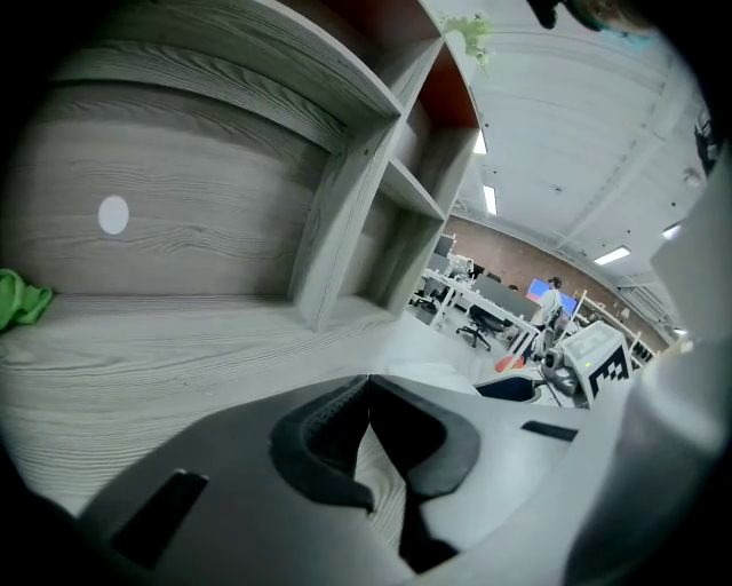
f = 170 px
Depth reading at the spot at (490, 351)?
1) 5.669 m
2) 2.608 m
2)
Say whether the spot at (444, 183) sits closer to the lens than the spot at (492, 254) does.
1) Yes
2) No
1)
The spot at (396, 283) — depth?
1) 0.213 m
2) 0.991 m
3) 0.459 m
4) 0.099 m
3)
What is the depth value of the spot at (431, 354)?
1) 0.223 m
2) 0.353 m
2)
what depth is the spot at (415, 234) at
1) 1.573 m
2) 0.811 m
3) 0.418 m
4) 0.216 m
3)
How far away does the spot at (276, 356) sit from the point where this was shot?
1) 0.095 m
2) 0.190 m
2)
